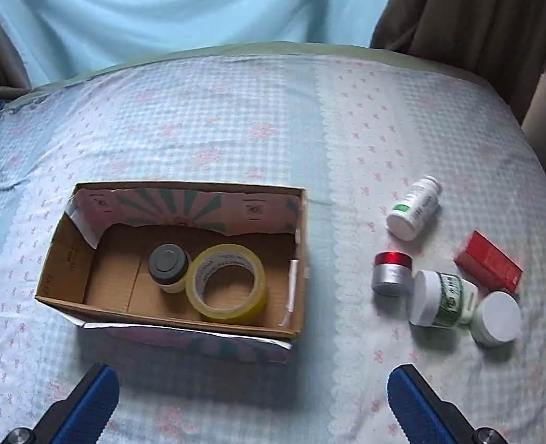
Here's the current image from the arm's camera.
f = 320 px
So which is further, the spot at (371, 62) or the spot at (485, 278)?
the spot at (371, 62)
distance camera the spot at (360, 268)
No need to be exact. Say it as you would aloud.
forty centimetres
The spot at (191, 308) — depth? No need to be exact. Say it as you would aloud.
thirty-eight centimetres
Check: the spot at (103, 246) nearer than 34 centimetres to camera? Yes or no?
no
